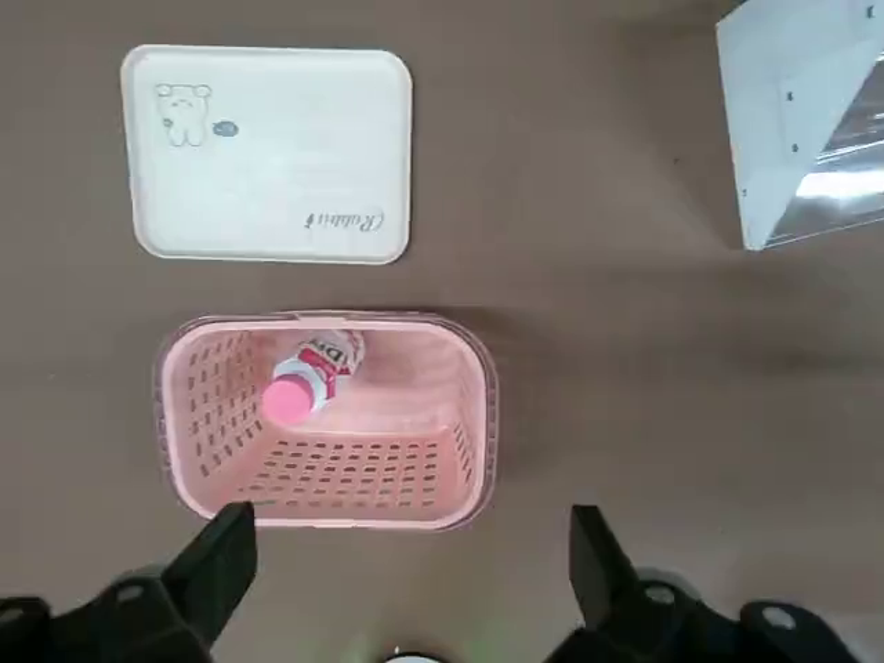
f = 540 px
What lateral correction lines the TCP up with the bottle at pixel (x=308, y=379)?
4.3 in to the left, roughly.

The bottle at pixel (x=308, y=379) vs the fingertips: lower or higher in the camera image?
In the camera image, the bottle at pixel (x=308, y=379) appears higher than the fingertips.

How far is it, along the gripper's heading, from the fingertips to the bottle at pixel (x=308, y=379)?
11.4 in.

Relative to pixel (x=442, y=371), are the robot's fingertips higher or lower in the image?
In the image, the robot's fingertips appear lower than pixel (x=442, y=371).

